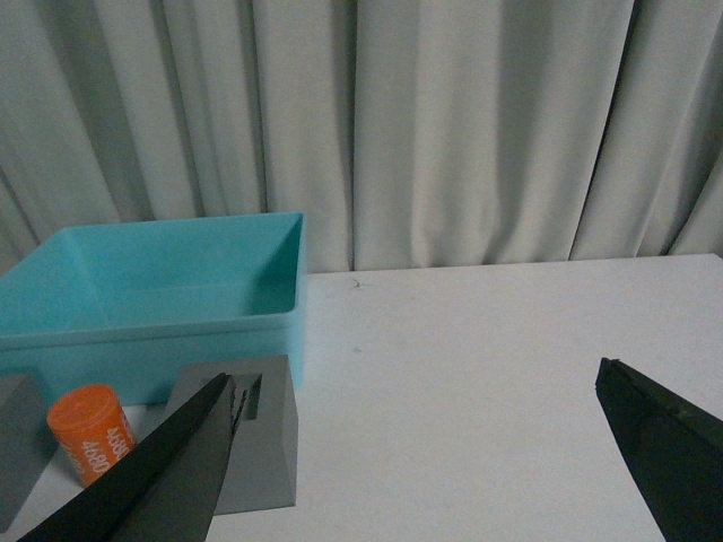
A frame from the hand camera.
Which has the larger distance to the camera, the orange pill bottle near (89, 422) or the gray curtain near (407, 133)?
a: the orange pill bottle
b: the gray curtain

b

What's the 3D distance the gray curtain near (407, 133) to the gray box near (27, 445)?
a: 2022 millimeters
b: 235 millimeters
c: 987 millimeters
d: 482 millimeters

d

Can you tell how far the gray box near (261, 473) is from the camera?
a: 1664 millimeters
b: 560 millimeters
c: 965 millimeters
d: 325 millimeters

d

